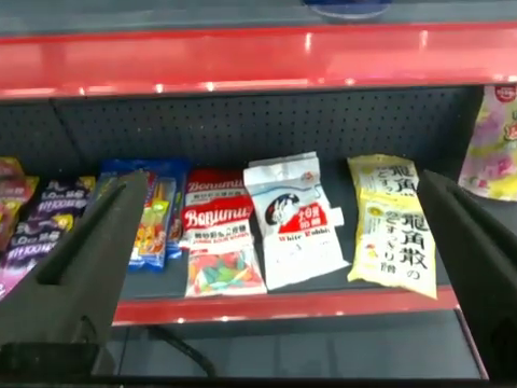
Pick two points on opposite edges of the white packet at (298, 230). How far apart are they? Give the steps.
Real size ~ 21.0 cm
Endpoints: (283, 162), (309, 278)
Apparent size = sqrt((309 - 283)**2 + (278 - 162)**2) = 119 px
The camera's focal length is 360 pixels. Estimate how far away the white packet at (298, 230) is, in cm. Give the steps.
Depth = focal length * real size / apparent size = 360 * 21.0 / 119 = 63.5 cm
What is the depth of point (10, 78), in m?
0.249
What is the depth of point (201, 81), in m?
0.253
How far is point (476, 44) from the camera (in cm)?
25.0
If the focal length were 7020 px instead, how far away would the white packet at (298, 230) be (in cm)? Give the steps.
Depth = focal length * real size / apparent size = 7020 * 21.0 / 119 = 1238.8 cm
